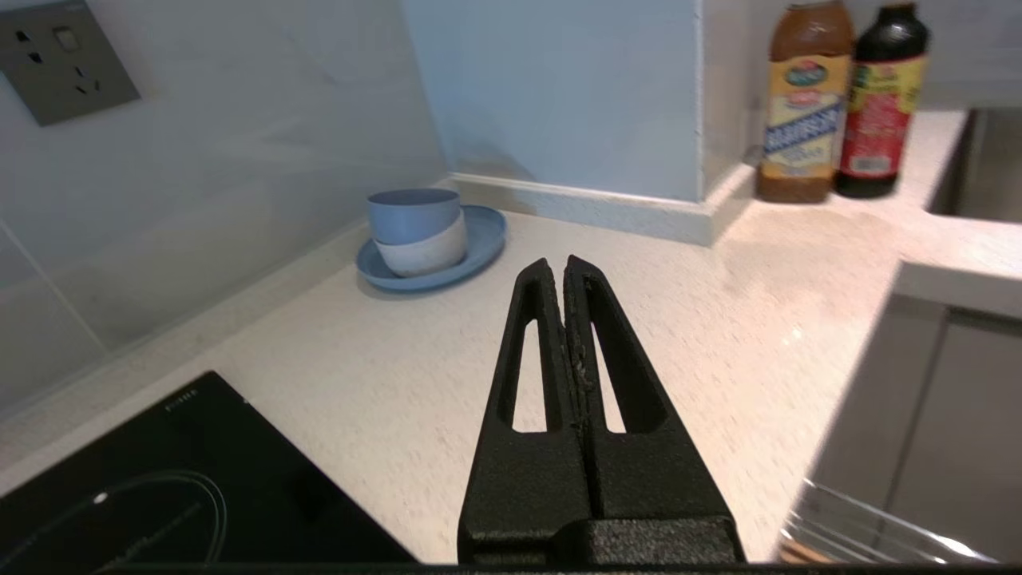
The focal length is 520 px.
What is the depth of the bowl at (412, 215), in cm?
58.3
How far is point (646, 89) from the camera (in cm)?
51.9
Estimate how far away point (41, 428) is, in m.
0.51
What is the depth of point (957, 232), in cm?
48.7
